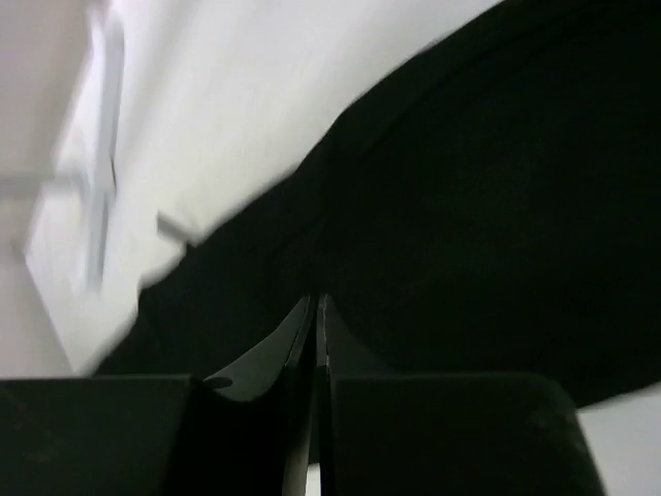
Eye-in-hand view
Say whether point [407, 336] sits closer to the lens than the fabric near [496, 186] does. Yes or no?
no
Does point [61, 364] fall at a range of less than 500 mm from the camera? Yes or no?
no
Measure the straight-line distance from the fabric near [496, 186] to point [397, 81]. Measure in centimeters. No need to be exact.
about 9 cm
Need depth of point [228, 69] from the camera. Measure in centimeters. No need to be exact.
about 34 cm
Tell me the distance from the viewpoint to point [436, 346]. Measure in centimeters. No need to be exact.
about 26 cm
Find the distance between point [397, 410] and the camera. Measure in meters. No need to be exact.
about 0.03 m
